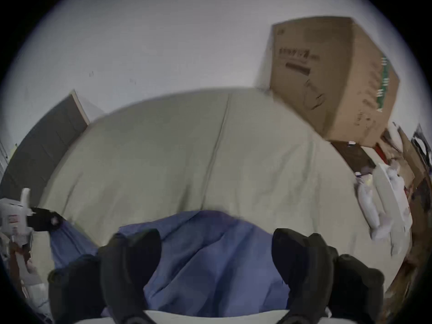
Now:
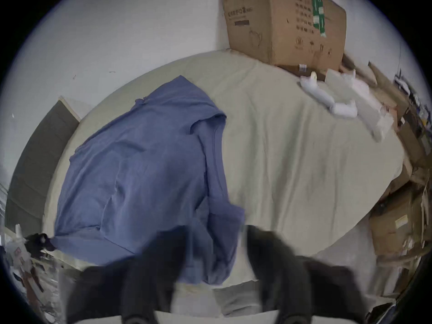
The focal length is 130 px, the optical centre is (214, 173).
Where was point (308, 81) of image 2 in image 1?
[367, 192]
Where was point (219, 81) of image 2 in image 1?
[278, 171]
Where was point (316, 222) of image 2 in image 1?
out of view
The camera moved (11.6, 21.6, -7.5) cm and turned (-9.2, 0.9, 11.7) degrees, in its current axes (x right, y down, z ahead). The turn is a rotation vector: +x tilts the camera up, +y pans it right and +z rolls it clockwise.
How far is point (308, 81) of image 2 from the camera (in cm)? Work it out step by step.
Match in image 1: (367, 192)
Lens distortion: too large to triangulate
Depth by eye ≈ 25.4 cm
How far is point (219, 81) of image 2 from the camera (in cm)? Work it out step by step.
Match in image 1: (278, 171)
Lens distortion: too large to triangulate
Depth by eye ≈ 34.1 cm
